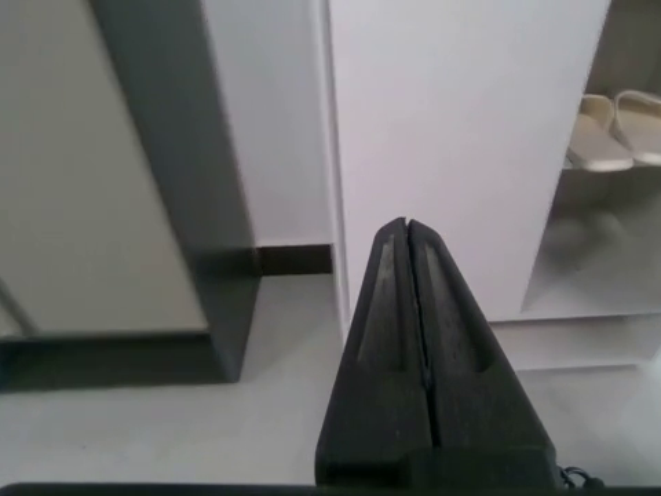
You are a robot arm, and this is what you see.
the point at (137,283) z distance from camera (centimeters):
56.5
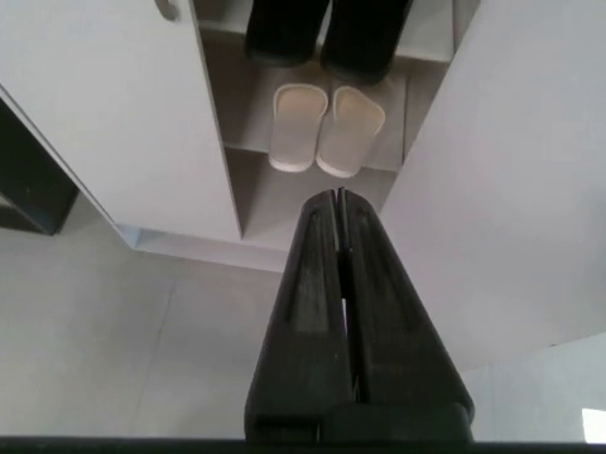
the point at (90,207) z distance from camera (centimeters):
101.4
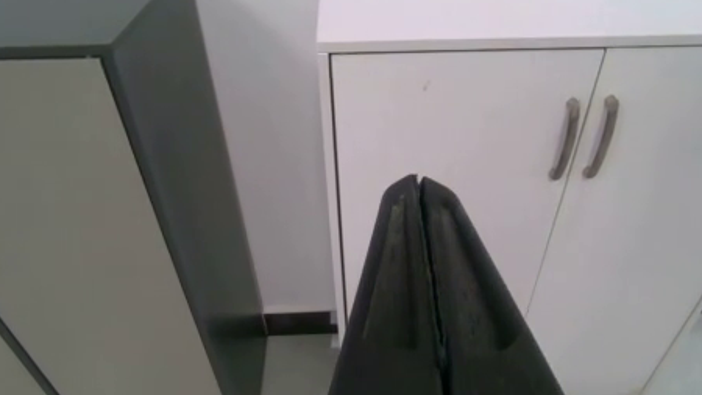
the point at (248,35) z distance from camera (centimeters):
68.3
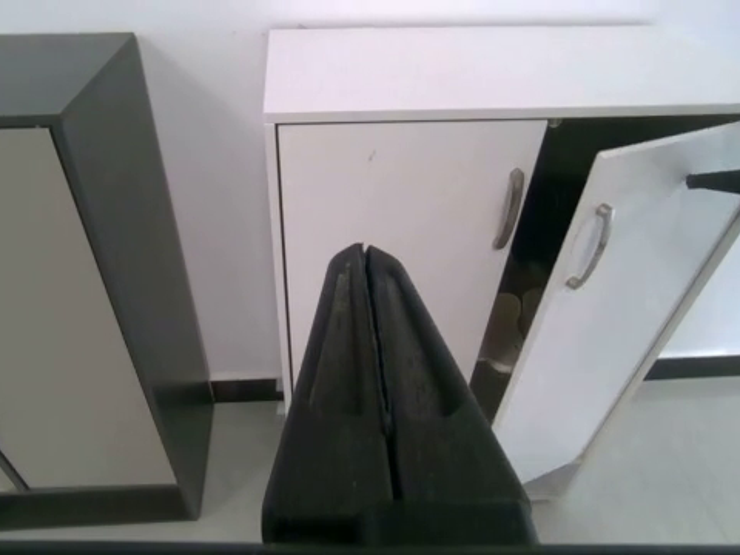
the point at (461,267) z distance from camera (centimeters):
54.7
